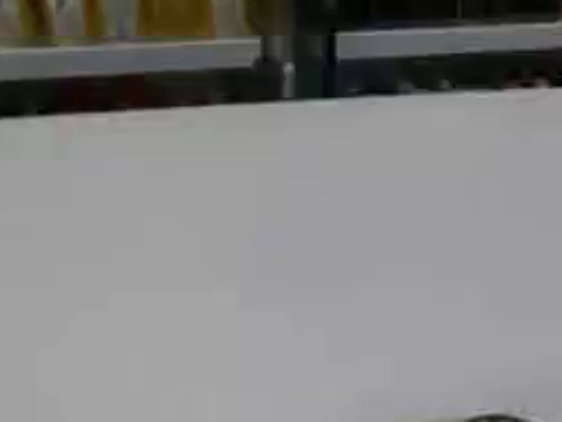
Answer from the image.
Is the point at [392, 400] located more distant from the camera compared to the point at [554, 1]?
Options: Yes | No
No

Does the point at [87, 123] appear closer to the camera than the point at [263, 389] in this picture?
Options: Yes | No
No

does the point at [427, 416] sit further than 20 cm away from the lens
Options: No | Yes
Yes

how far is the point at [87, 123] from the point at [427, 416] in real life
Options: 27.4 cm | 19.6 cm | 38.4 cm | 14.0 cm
38.4 cm

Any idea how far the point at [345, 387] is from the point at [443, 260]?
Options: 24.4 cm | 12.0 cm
12.0 cm

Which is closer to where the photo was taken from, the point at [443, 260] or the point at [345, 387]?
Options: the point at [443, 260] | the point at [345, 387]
the point at [345, 387]

